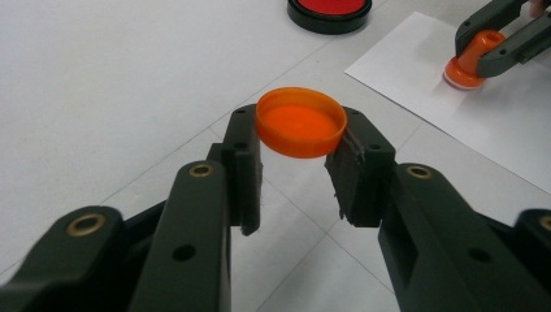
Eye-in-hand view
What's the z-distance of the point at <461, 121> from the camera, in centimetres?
17.8 cm

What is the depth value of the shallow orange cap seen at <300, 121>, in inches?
3.4 in

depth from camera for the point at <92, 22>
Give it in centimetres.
22.5 cm

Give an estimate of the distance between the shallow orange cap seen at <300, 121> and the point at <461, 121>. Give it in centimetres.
14.4 cm

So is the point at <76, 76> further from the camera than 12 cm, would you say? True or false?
true

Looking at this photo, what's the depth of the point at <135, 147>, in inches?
6.4 in

